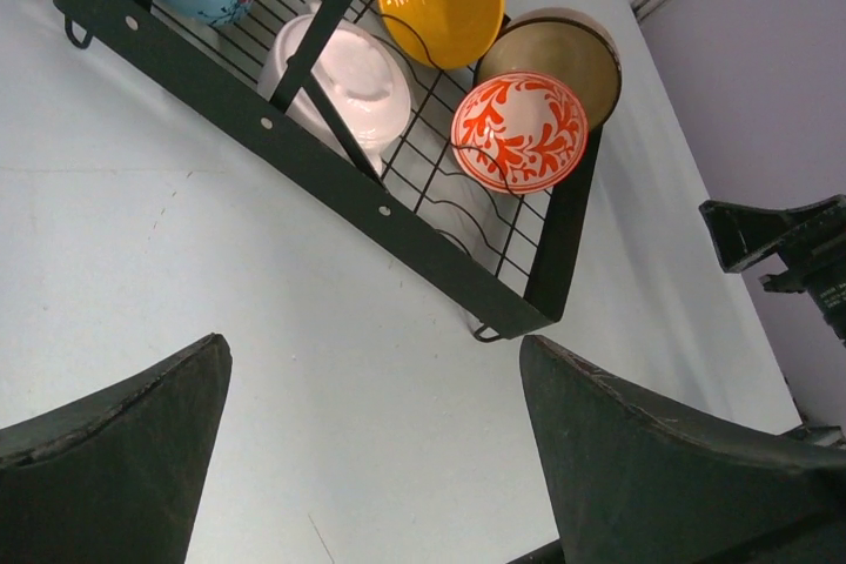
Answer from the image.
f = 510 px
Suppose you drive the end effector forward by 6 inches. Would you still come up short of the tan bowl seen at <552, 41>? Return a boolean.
true
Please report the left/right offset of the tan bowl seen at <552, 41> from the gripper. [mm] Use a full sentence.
The left/right displacement of the tan bowl seen at <552, 41> relative to the tool tip is 152 millimeters right.
